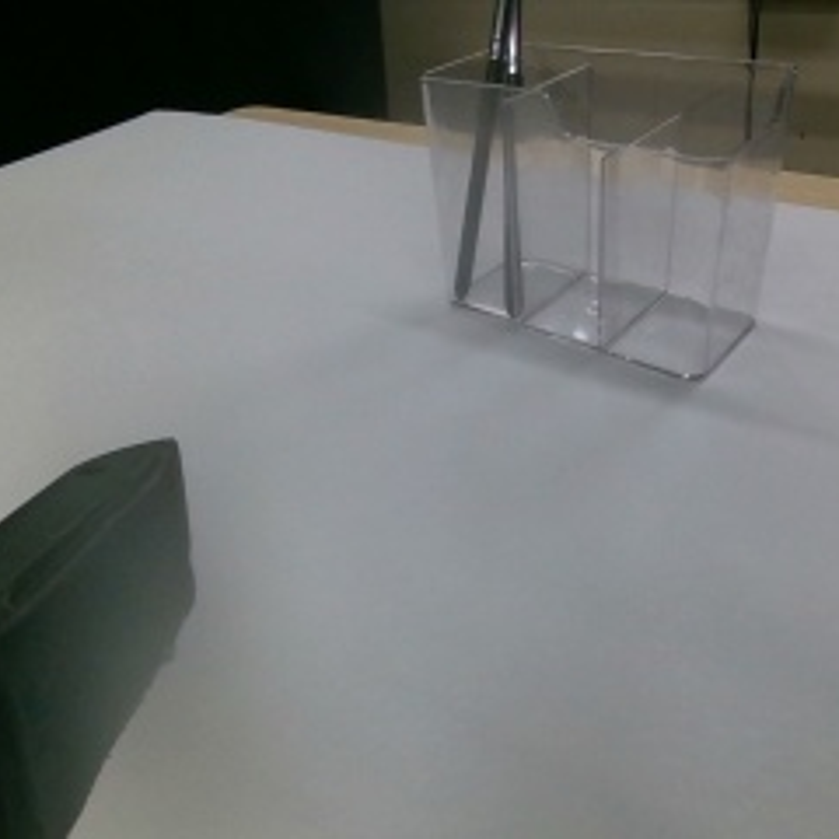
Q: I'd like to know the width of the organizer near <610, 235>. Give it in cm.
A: 13.1
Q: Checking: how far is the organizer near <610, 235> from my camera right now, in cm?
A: 27.3
